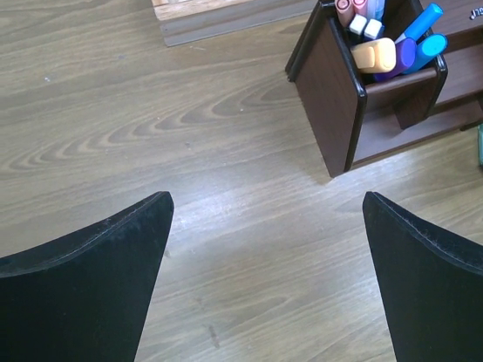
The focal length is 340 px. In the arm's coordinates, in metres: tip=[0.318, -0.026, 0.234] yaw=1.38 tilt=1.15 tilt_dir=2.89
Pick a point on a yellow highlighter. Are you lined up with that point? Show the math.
Yellow highlighter: at (375, 56)
Spot straight below the gripper: (248, 230)
Error right in the picture ≈ 0.082 m
Error up in the picture ≈ 0.112 m
Picture right, in the arm's axes = (cos(yaw), sin(yaw)) = (cos(1.38), sin(1.38)) = (0.190, 0.982)
Picture up, in the arm's axes = (-sin(yaw), cos(yaw)) = (-0.982, 0.190)
Move = error right × picture right + error up × picture up = 0.082 × (0.190, 0.982) + 0.112 × (-0.982, 0.190) = (-0.094, 0.102) m
New position = tip + move = (0.318, -0.026) + (-0.094, 0.102) = (0.224, 0.076) m
Distance to move = √((-0.094)² + 0.102²) = 0.139 m
Lined up (within 0.02 m)? 0.139 ≥ 0.02, so no
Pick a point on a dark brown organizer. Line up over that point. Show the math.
Dark brown organizer: at (390, 111)
Spot straight below the gripper: (248, 230)
Error right in the picture ≈ 0.144 m
Error up in the picture ≈ 0.119 m
Picture right, in the arm's axes = (cos(yaw), sin(yaw)) = (cos(1.38), sin(1.38)) = (0.190, 0.982)
Picture up, in the arm's axes = (-sin(yaw), cos(yaw)) = (-0.982, 0.190)
Move = error right × picture right + error up × picture up = 0.144 × (0.190, 0.982) + 0.119 × (-0.982, 0.190) = (-0.089, 0.164) m
New position = tip + move = (0.318, -0.026) + (-0.089, 0.164) = (0.229, 0.138) m
Distance to move = √((-0.089)² + 0.164²) = 0.187 m
Lined up before moving (within 0.02 m)? 0.187 ≥ 0.02, so no
